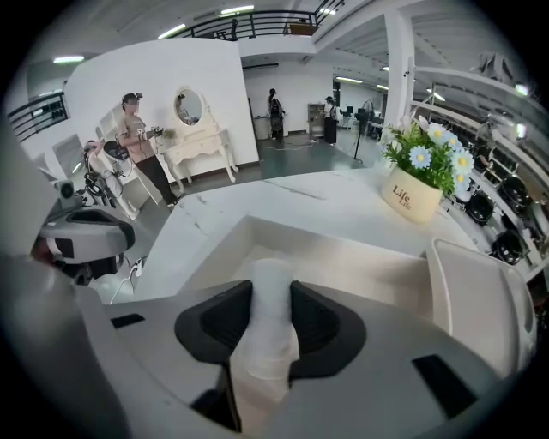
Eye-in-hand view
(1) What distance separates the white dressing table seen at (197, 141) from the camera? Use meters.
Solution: About 1.483m.
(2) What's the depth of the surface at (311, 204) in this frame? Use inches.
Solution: About 9.6in.
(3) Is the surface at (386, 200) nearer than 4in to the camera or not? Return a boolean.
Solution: False
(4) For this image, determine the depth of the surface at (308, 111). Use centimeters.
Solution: About 357.5cm.
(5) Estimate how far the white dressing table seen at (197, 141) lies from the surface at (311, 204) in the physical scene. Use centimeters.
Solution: About 197.2cm.
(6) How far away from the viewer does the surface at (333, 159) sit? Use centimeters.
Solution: About 226.9cm.
